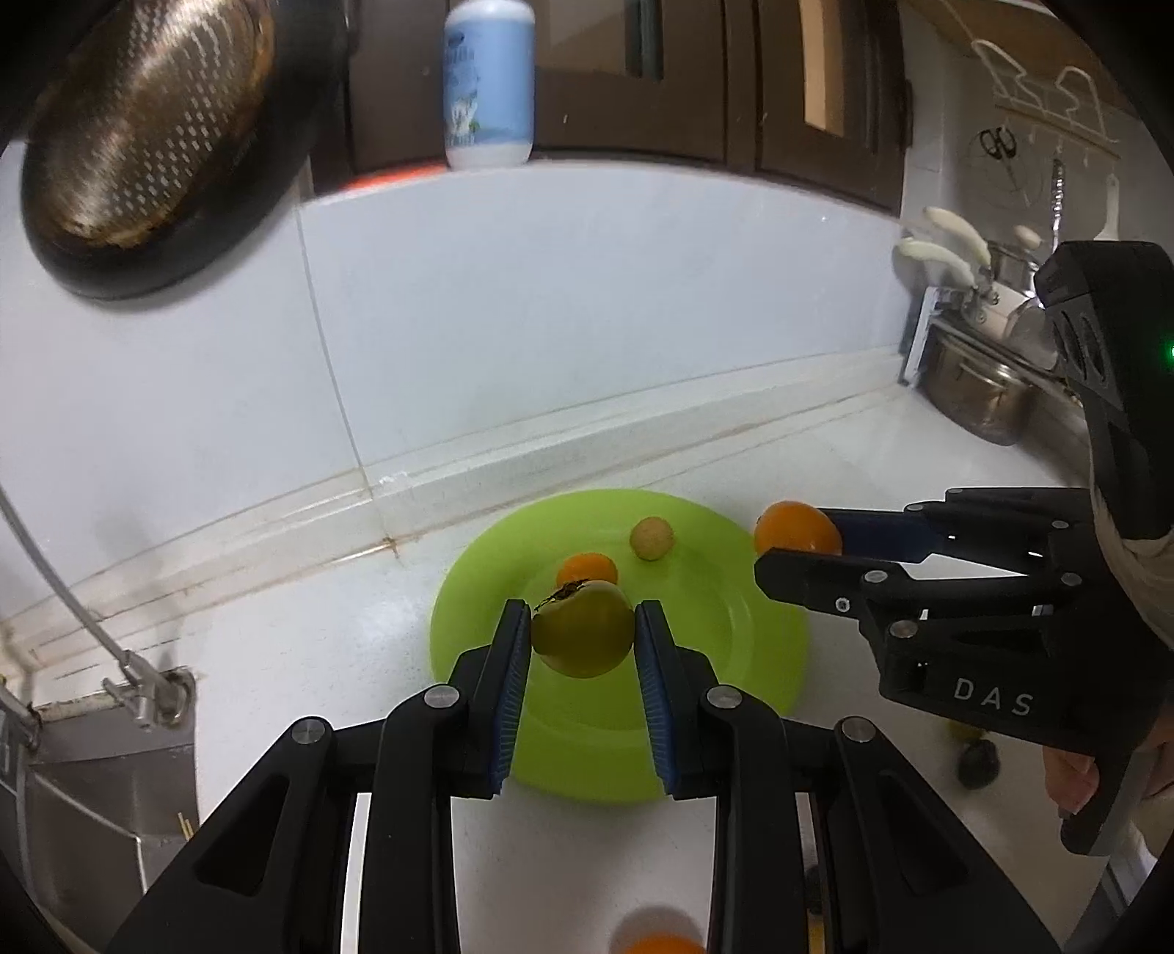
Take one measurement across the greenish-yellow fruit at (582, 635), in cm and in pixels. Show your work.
Actual size ≈ 2.6 cm
Edges: (582, 581), (582, 677)
Apparent size = 677 − 581 = 96 px
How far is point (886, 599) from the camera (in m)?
0.094
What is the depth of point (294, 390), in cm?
23.8
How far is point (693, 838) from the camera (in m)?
0.164
